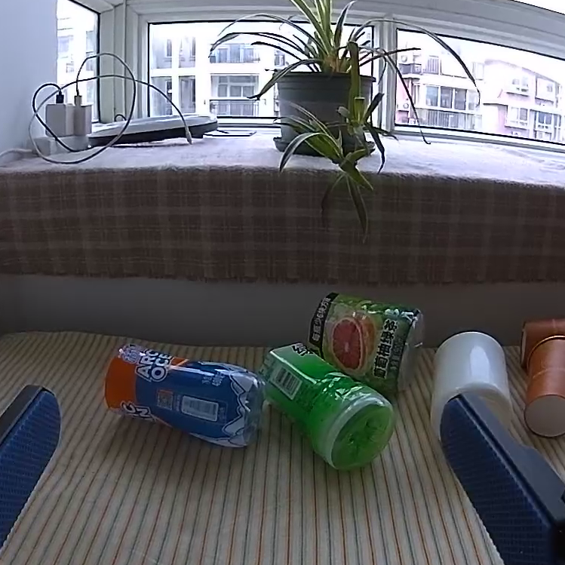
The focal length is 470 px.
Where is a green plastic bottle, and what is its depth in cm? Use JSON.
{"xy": [347, 419], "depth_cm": 30.9}
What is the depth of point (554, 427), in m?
0.333
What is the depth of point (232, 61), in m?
1.219
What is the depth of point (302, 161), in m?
0.545
